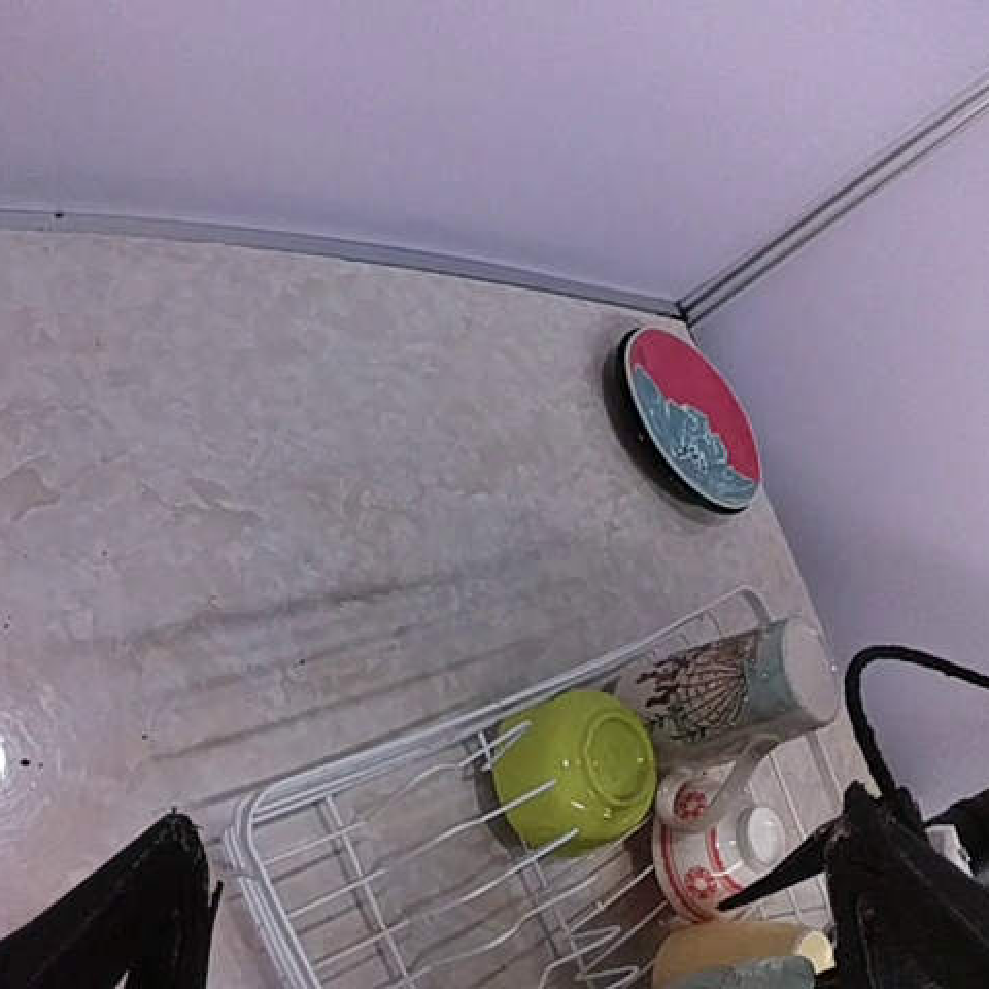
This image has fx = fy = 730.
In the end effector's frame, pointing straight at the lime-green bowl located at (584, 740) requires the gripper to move down.
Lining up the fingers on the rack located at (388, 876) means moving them 3 inches to the left and 10 inches down.
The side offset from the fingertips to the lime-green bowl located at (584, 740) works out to 2 inches to the right.
